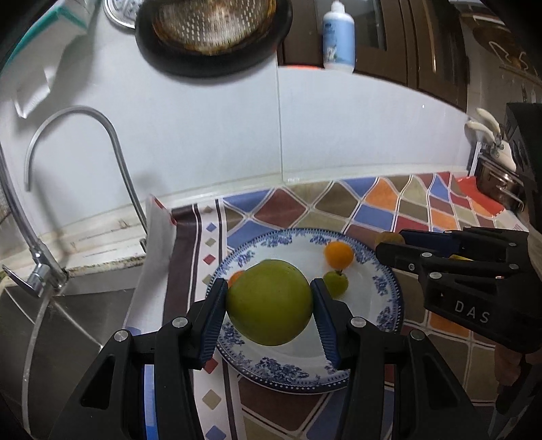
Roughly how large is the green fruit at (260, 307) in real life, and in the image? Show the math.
Actual size ≈ 4.6 cm
Opposite edges: (231, 321), (309, 285)
Size in the image = √((309 − 231)² + (321 − 285)²) = 86 px
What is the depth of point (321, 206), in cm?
36.4
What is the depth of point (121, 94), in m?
0.205
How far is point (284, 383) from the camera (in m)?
0.136
